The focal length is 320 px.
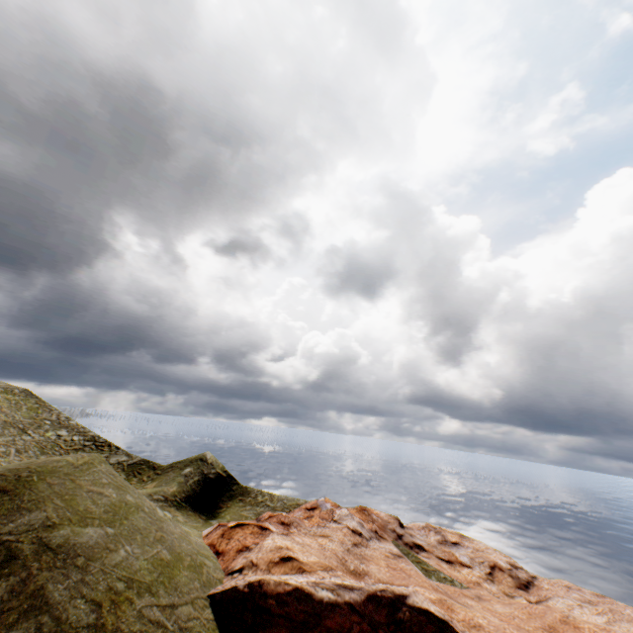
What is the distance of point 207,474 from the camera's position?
3431 centimetres

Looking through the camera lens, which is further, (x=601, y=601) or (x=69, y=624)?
(x=601, y=601)

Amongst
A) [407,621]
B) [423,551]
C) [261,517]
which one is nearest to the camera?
[407,621]

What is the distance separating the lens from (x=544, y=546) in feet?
253

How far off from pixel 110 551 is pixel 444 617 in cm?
1555

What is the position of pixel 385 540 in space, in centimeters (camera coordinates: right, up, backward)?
(620, -2022, -2856)

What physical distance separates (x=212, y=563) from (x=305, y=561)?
5144 millimetres

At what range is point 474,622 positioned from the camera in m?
18.1

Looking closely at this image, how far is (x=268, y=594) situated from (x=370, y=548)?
12627 mm

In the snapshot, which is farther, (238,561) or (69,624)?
(238,561)

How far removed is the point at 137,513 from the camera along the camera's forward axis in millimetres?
16016

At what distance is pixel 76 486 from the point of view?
49.6 ft

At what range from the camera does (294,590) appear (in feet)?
49.6

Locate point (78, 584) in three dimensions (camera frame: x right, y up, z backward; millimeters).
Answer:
(-8549, -9615, -11375)

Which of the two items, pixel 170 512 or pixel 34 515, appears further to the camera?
pixel 170 512

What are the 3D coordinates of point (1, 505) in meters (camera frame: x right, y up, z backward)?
(-12.52, -7.53, -12.58)

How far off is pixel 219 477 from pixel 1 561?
83.2 feet

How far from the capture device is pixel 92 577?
38.8ft

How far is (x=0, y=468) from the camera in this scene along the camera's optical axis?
50.8 ft

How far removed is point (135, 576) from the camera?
42.8 ft

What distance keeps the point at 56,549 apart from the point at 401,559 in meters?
23.2

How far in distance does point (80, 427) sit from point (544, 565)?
3552 inches

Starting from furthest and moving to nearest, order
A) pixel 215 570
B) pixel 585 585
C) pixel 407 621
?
1. pixel 585 585
2. pixel 215 570
3. pixel 407 621
